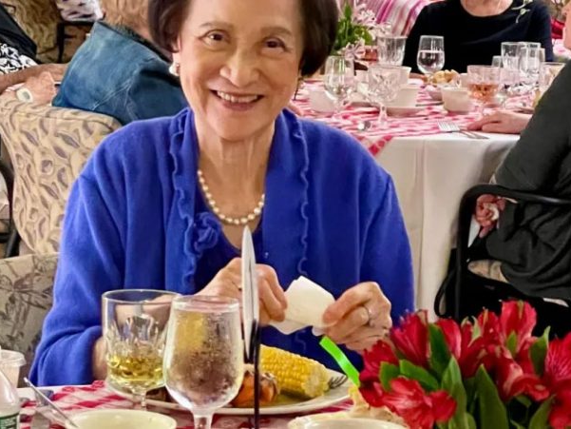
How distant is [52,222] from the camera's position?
143 inches

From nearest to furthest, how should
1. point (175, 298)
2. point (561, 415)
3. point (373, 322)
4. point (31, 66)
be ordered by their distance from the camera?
point (561, 415) → point (175, 298) → point (373, 322) → point (31, 66)

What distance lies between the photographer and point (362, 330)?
1.78 m

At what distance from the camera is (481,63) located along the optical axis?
5.92 m

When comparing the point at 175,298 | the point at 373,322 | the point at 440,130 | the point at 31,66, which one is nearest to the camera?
the point at 175,298

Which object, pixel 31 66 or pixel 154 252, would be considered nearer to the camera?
pixel 154 252

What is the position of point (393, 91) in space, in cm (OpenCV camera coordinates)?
(33, -38, 403)

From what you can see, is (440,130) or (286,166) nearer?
(286,166)

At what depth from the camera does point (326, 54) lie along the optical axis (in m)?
2.08

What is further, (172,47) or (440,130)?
(440,130)

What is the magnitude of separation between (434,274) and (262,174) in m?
1.75

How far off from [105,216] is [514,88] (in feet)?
10.1

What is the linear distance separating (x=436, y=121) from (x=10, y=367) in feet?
8.98

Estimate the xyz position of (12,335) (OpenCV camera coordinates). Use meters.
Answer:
(-0.43, 0.19, 2.04)

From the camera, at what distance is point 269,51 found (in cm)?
196

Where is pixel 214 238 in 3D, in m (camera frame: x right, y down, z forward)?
(-0.11, 0.04, 2.00)

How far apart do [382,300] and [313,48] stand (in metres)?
0.45

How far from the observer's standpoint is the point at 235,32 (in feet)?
6.31

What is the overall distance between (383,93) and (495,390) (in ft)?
9.54

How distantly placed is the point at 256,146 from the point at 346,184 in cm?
15

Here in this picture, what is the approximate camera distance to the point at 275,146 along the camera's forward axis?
6.75 feet

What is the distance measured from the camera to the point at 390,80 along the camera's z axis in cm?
402

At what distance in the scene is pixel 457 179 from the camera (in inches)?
143
